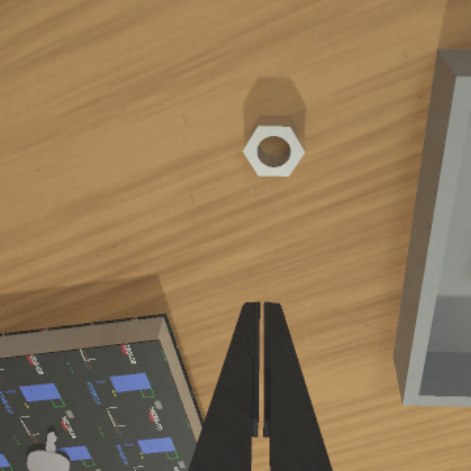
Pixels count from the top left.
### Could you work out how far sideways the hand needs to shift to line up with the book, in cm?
Roughly 13.4 centimeters to the left for the book.

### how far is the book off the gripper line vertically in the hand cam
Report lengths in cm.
Target offset 18.2 centimeters down.

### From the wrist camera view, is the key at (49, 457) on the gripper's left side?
yes

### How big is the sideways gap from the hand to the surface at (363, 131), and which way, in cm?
I'd say 4.8 centimeters to the right.

